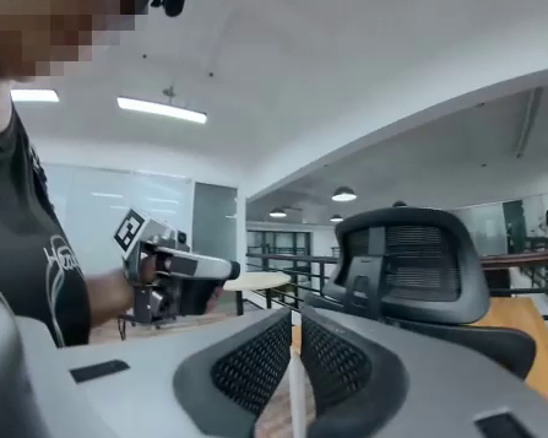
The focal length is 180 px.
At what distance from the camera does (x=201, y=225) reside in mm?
3860

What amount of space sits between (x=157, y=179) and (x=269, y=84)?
2.830 meters

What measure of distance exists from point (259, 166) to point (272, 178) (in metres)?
0.786

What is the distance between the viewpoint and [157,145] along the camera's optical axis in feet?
11.481

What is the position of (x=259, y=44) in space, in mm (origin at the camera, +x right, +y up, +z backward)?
(-296, 2524, -2109)

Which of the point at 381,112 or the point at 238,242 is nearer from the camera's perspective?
the point at 381,112

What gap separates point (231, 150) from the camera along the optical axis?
4.248m

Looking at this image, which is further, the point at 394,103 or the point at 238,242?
the point at 238,242

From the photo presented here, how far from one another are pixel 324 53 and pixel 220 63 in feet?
5.390

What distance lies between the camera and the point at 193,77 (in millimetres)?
2692

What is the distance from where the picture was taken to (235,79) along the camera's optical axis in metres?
2.760

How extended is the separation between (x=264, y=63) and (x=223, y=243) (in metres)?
3.513

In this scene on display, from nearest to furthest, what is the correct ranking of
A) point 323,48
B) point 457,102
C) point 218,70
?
point 457,102 → point 323,48 → point 218,70

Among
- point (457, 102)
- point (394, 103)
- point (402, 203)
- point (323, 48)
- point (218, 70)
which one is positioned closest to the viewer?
point (457, 102)

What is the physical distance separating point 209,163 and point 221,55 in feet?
7.252

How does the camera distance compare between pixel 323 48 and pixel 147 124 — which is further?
pixel 147 124

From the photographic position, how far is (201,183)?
12.872ft

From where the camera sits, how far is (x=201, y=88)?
293.7 cm

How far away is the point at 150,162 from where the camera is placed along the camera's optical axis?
3.434 meters

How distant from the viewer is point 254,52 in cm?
223.6

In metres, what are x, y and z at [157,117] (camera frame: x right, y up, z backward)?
(-2.542, 2.129, -3.403)

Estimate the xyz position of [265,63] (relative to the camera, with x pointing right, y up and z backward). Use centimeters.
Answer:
(-20.6, 245.2, -242.1)

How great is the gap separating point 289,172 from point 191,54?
2.480m
